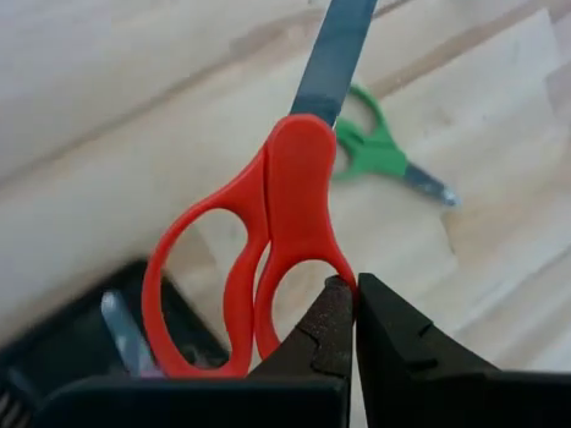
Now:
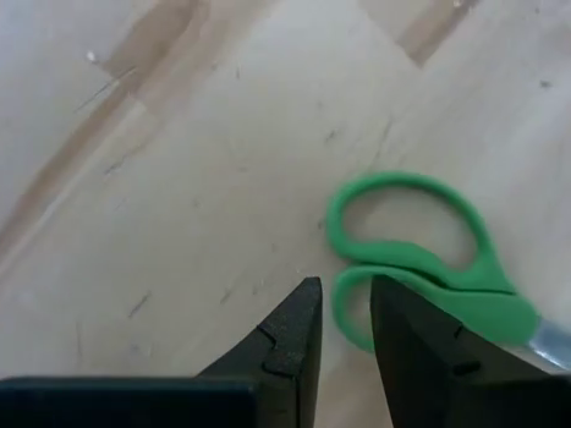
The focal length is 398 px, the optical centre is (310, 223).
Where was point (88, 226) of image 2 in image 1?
[193, 117]
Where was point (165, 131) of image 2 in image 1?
[248, 85]
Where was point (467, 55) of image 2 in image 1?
[395, 106]
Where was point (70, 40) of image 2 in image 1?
[219, 24]
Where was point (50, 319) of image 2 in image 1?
[156, 157]
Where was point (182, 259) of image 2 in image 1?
[233, 152]
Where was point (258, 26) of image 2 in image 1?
[308, 54]
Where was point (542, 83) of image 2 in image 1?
[424, 133]
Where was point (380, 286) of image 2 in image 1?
on the gripper
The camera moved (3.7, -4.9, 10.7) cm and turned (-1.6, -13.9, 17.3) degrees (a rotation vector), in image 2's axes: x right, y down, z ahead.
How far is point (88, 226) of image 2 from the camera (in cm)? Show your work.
In image 1: (193, 117)
Lens distortion: small
Without the rotation = (193, 117) rotated by (1.6, 13.9, -17.3) degrees = (265, 135)
Parallax in x = 265 - 88 = 177 px
Pixels from centre = 265 - 310 = -45 px
Depth = (focal length * move right - pixels from centre * move ahead) / parallax = (398 * 3.7 - (-45) * 10.7) / 177 = (1472.6 - (-481.5)) / 177 = 1954.1 / 177 = 11.0 cm
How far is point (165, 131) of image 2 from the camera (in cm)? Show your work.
In image 1: (248, 85)
Lens distortion: small
Without the rotation = (248, 85) rotated by (1.6, 13.9, -17.3) degrees = (304, 86)
Parallax in x = 304 - 165 = 139 px
Pixels from centre = 304 - 310 = -6 px
Depth = (focal length * move right - pixels from centre * move ahead) / parallax = (398 * 3.7 - (-6) * 10.7) / 139 = (1472.6 - (-64.2)) / 139 = 1536.8 / 139 = 11.1 cm
